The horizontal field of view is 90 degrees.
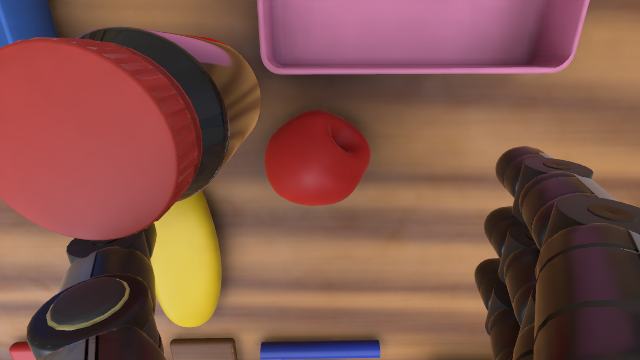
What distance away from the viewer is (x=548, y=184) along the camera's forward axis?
10.5 cm

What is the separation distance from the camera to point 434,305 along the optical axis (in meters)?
0.267

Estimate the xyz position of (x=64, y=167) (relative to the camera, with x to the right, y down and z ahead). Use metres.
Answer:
(-0.072, -0.004, 0.090)

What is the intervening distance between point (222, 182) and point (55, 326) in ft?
0.477

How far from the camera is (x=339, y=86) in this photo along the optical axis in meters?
0.201

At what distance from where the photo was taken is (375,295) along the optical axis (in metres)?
0.262

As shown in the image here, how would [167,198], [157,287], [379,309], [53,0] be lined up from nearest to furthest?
[167,198] < [53,0] < [157,287] < [379,309]

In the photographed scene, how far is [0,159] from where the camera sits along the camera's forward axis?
0.089m

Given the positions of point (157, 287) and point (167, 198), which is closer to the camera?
point (167, 198)

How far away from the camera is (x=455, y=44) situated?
0.623 feet

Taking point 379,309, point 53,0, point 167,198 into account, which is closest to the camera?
point 167,198

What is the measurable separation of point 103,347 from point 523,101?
0.241 metres

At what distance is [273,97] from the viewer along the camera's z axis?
0.202 metres

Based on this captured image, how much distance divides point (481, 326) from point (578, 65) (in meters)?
0.213

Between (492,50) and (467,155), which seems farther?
(467,155)

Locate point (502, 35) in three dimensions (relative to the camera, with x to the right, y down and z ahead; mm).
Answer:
(107, -85, 188)

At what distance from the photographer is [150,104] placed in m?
0.084

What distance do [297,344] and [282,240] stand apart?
0.098m

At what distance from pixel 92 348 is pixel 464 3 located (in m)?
0.222

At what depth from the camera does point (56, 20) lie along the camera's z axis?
0.184 meters

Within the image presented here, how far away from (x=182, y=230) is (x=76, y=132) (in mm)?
133

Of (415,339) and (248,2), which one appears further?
(415,339)

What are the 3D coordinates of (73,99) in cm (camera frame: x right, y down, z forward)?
(-6.4, -2.1, 8.3)
